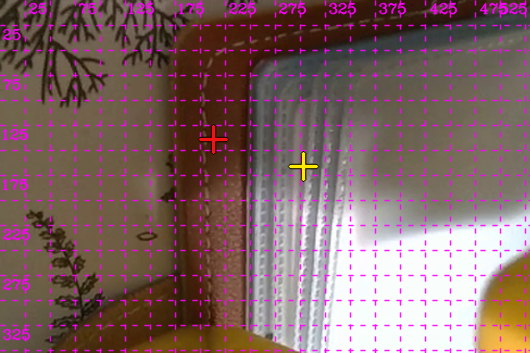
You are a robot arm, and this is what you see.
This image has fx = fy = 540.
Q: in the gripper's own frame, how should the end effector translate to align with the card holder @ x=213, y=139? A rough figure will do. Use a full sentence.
Pointing the fingers straight at the card holder @ x=213, y=139 calls for a shift of 0 centimetres to the right and 4 centimetres up.
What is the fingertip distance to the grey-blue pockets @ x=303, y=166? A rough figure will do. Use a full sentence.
From the fingertips, the distance to the grey-blue pockets @ x=303, y=166 comes to 4 centimetres.
